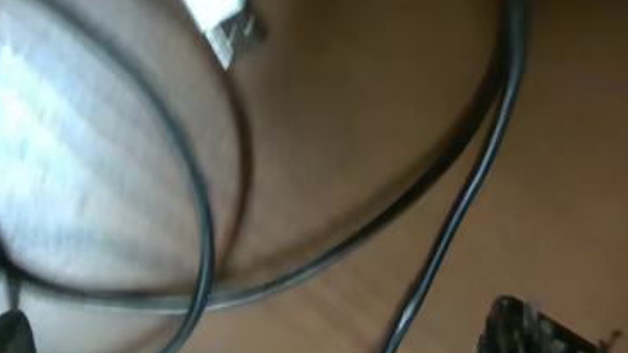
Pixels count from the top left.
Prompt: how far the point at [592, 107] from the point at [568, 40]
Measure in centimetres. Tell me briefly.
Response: Around 2.5 cm.

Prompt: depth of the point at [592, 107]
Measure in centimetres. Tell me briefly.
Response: 19.0 cm from the camera.

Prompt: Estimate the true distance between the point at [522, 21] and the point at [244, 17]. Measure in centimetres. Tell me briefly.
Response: Just about 8.4 cm.

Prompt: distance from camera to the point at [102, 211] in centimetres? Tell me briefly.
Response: Around 18.0 cm.

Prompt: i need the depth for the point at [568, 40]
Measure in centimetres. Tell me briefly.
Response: Its depth is about 18.0 cm.

